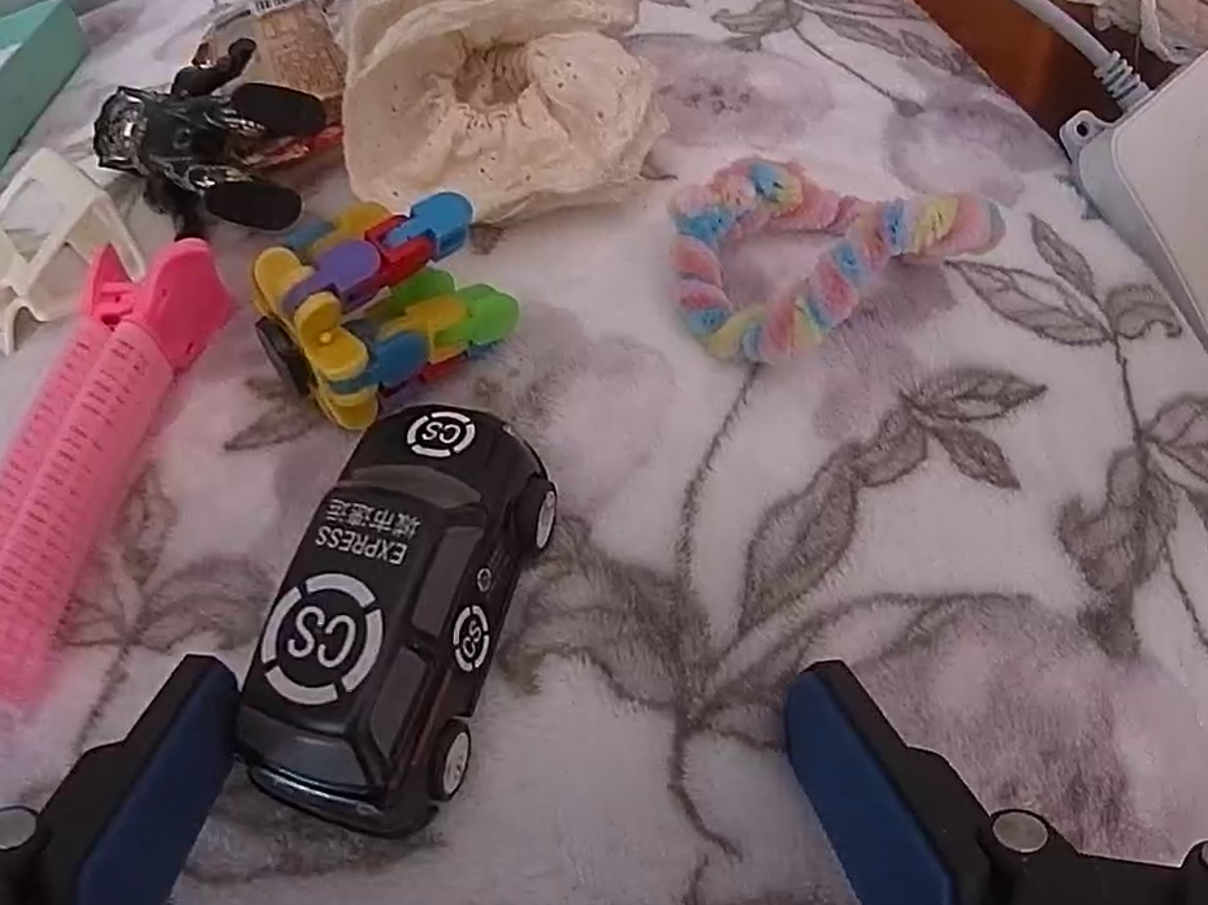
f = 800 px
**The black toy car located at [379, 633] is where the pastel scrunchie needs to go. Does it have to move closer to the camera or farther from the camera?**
Closer

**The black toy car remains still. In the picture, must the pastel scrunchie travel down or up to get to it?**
Down

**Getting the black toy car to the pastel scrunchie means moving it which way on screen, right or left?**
Right

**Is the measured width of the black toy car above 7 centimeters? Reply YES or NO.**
NO

